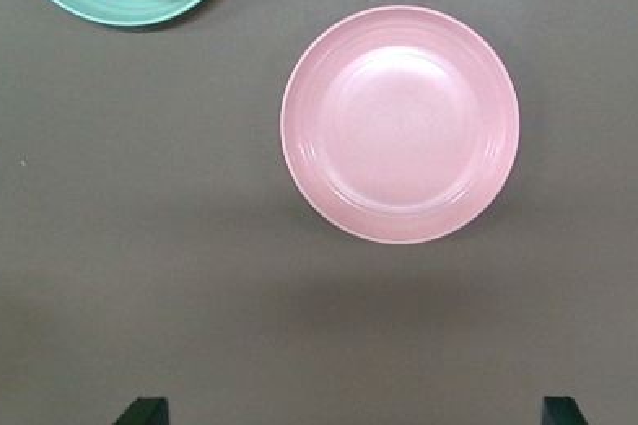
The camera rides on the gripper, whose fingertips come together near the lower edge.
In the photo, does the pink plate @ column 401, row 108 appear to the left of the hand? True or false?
false

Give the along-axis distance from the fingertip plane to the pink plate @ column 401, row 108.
37.9 centimeters

